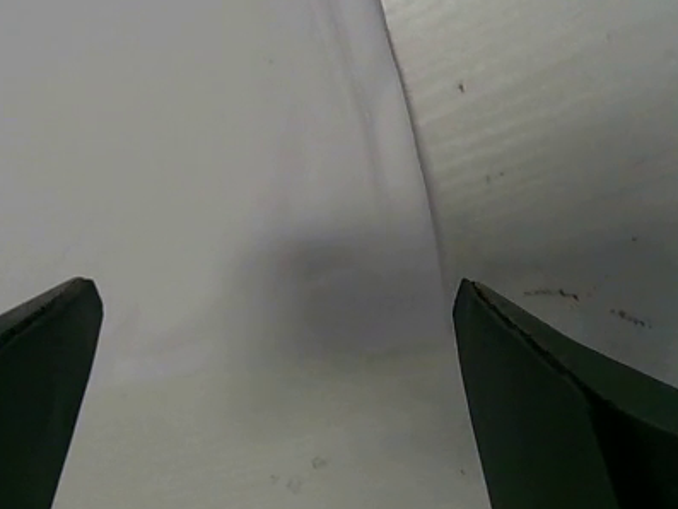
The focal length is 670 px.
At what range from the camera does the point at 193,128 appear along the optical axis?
0.691 ft

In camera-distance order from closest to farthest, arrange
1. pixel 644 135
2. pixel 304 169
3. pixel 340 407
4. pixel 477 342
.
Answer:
pixel 477 342 < pixel 644 135 < pixel 304 169 < pixel 340 407

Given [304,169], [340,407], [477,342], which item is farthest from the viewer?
[340,407]

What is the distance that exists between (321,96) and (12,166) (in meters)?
0.117

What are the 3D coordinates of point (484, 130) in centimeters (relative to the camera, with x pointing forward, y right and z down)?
(19.1, 4.1, -3.5)

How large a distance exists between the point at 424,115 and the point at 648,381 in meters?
0.116

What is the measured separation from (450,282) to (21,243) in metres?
0.155

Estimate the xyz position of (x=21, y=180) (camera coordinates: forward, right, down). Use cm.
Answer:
(23.2, -11.3, -2.6)

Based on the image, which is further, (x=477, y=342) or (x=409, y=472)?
(x=409, y=472)

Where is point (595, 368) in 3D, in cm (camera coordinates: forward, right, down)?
(9.8, 3.6, 1.6)

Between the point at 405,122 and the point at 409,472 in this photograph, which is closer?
the point at 405,122

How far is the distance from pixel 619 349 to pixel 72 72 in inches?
7.57

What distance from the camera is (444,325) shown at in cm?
21.3

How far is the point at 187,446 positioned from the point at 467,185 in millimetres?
144

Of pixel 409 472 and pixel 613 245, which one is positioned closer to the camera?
pixel 613 245

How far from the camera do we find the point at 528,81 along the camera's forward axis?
184 millimetres

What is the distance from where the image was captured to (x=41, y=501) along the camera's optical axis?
0.389 ft

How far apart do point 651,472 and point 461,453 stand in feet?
0.532

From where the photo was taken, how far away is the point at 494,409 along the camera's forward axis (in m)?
0.126

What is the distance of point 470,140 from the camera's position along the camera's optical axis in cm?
19.3

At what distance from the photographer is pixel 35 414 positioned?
4.48 inches

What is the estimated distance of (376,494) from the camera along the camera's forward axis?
240 millimetres

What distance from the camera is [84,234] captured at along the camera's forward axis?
23.3 cm
